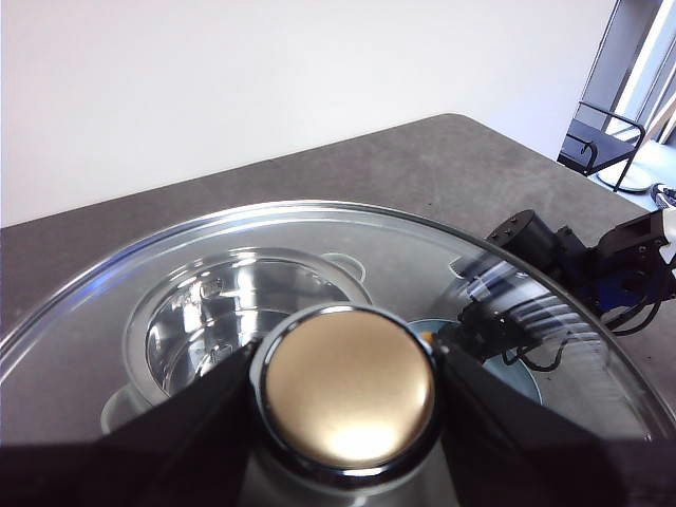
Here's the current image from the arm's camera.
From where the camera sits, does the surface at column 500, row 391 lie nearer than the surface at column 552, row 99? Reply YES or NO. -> YES.
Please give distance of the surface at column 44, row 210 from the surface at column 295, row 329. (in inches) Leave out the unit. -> 33.1
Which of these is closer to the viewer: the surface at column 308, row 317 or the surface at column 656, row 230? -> surface at column 308, row 317
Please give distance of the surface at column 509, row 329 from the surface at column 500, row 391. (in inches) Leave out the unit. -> 5.0
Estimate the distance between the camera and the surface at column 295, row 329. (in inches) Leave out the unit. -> 4.4
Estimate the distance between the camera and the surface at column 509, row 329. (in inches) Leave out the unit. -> 8.5
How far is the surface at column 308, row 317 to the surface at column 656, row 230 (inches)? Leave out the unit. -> 17.2
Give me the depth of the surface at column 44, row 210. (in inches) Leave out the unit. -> 31.2
